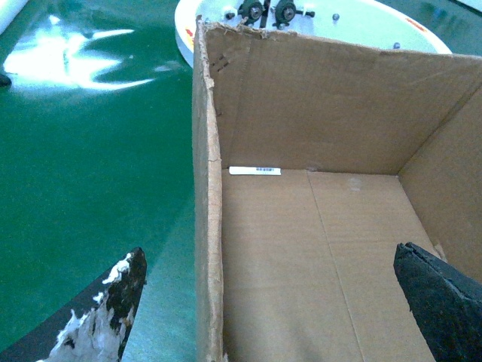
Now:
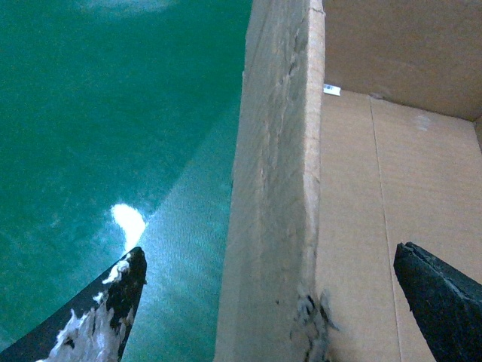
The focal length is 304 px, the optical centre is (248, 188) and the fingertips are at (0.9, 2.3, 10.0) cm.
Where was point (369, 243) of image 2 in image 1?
[328, 300]
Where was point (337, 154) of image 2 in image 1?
[287, 225]
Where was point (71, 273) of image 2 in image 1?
out of view
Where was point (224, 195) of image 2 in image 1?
[192, 282]
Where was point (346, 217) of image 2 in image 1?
[304, 281]
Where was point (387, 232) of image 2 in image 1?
[342, 287]
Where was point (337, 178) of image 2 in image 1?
[290, 247]
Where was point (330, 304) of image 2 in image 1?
out of view
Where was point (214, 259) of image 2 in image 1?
[190, 345]
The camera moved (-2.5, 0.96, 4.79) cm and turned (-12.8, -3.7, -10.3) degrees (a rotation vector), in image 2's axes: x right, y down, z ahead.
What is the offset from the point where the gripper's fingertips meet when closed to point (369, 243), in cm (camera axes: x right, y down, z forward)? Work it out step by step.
In image 1: (328, 300)
Lens distortion: small
Without the rotation = (328, 300) rotated by (12.8, 3.7, 10.3) degrees = (329, 243)
Parallax in x = 329 − 369 = -40 px
Pixels from centre = 329 − 248 = 81 px
Depth = (focal length × move right − pixels from centre × move ahead) ÷ parallax = (304 × (-2.5) − 81 × 4.79) ÷ (-40) = (-760 − 387.99) ÷ (-40) = -1147.99 ÷ (-40) = 28.7 cm
Right of the camera = (x − centre x) × depth ÷ focal length = (369 − 248) × 28.7 ÷ 304 = 11.4 cm
Down from the camera = (y − centre y) × depth ÷ focal length = (243 − 188) × 28.7 ÷ 304 = 5.2 cm
Offset = (right, down, depth) − fingertips = (11.4, 5.2, 28.7) − (0.9, 2.3, 10.0) = (10.5, 2.9, 18.7) cm
Between the fingers? no
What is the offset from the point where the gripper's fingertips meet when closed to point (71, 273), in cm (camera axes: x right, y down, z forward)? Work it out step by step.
In image 1: out of view, so can't triangulate
Depth by eye ≈ 24.1 cm
Right of the camera ≈ -14.3 cm
Down from the camera ≈ 6.8 cm
Offset = (right, down, depth) − fingertips = (-14.3, 6.8, 24.1) − (0.9, 2.3, 10.0) = (-15.2, 4.5, 14.1) cm
Between the fingers? no
